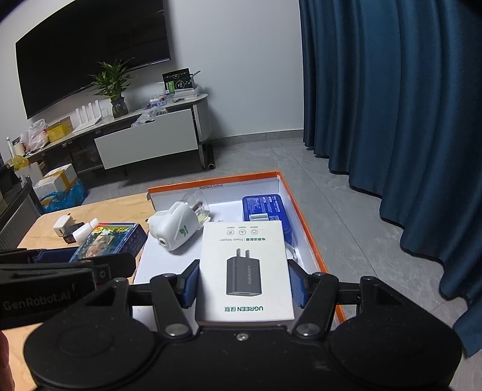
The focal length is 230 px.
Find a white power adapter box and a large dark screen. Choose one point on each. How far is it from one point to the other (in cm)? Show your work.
White power adapter box: pixel (245, 265), depth ≈ 12.3 cm
Large dark screen: pixel (90, 51), depth ≈ 94.7 cm
Gap in the image plane ≈ 152.0 cm
Depth gap = 94.7 - 12.3 = 82.4 cm
Total distance = sqrt(gap in the image plane^2 + depth gap^2) = sqrt(152.0^2 + 82.4^2) = 172.9 cm
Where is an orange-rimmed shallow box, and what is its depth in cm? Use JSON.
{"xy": [304, 229], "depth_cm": 24.9}
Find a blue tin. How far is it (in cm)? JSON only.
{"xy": [264, 207], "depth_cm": 30.1}
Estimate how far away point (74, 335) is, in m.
0.042
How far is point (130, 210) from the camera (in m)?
0.393
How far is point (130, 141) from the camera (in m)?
1.058
